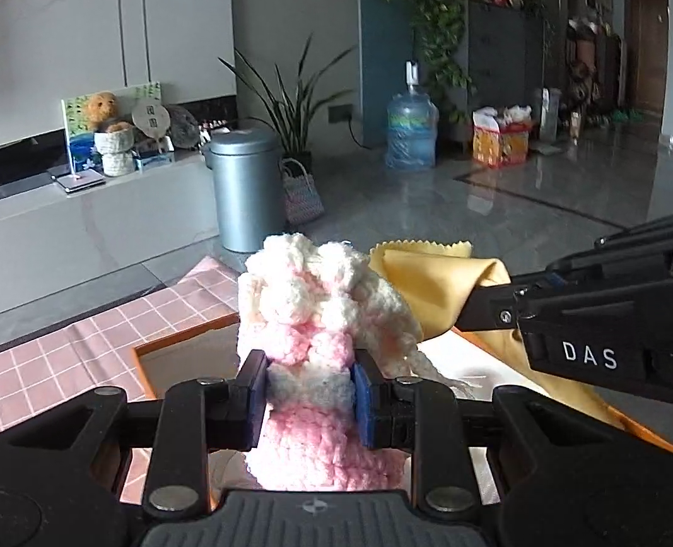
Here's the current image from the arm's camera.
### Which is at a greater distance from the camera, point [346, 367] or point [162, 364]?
point [162, 364]

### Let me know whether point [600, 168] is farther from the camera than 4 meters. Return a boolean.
false

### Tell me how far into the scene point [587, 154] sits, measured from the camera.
~2.86 meters

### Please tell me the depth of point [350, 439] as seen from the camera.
~0.13 meters

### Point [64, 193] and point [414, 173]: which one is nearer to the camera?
point [64, 193]

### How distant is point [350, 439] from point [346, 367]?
~0.02 meters

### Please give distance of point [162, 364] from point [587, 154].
~3.28 meters

